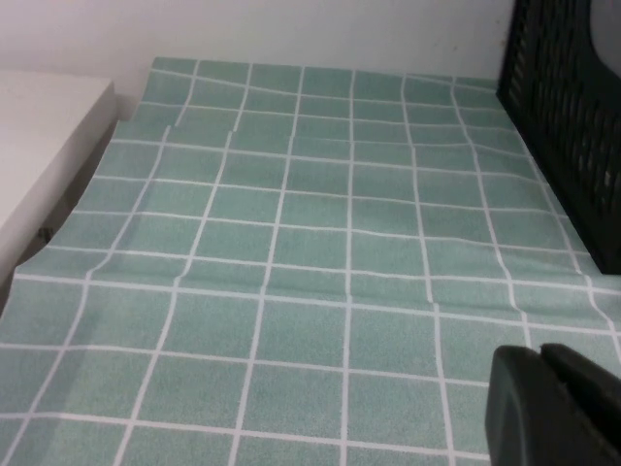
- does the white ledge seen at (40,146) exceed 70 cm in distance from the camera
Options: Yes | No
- No
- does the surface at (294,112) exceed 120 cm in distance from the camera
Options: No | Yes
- No
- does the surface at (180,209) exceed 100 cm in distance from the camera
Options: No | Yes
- No
